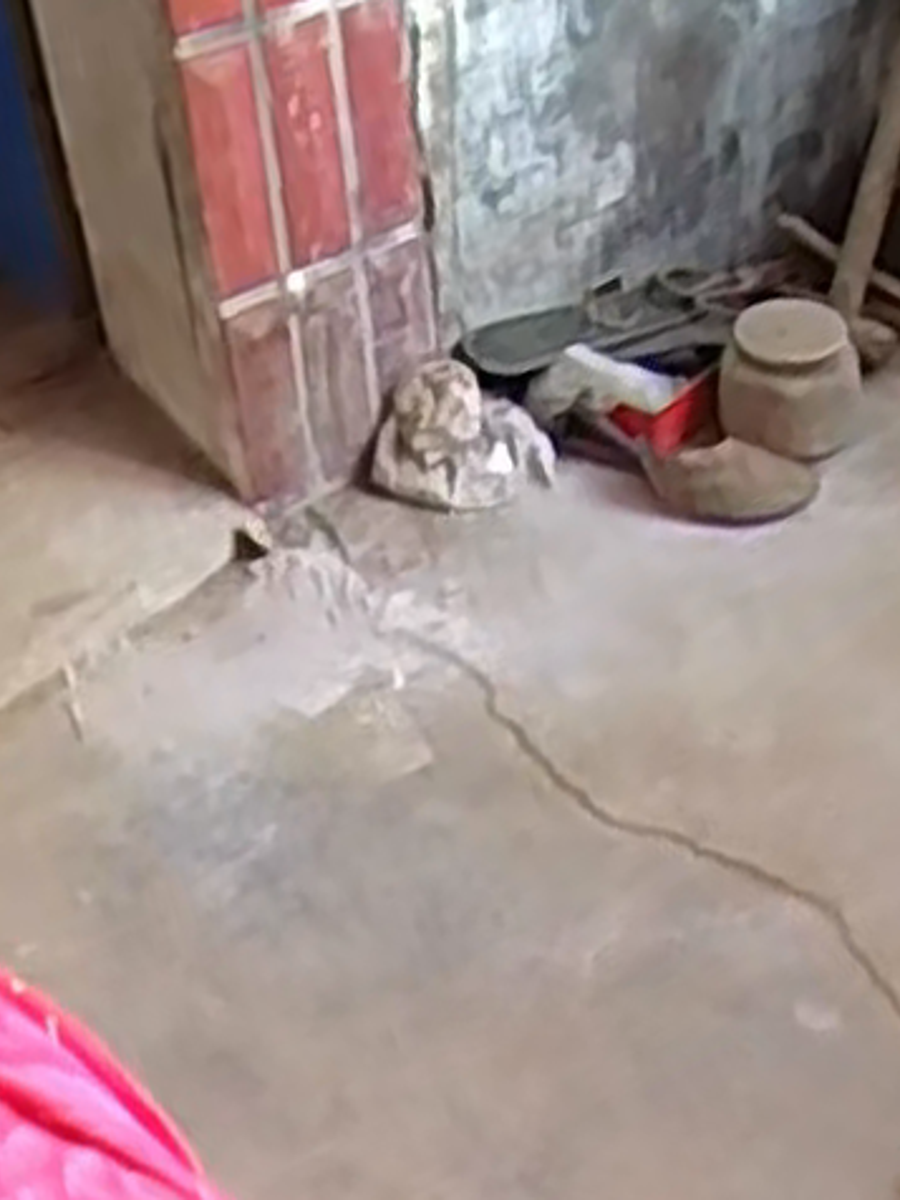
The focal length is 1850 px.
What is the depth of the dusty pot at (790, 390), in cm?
169.9
